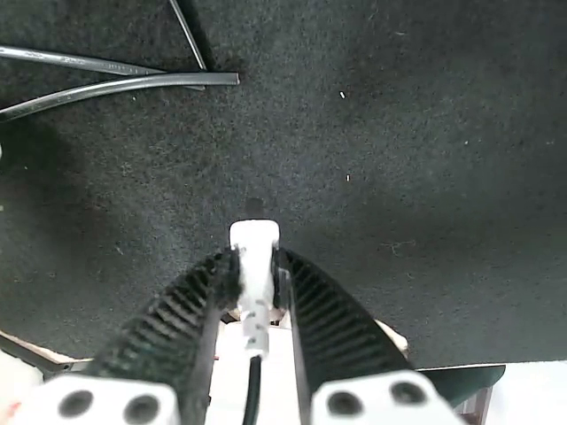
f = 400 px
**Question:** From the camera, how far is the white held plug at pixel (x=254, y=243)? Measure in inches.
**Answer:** 5 in

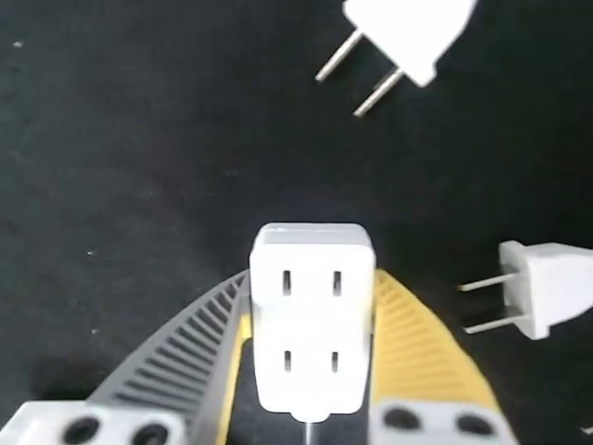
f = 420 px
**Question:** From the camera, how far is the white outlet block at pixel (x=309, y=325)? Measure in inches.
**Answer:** 4 in

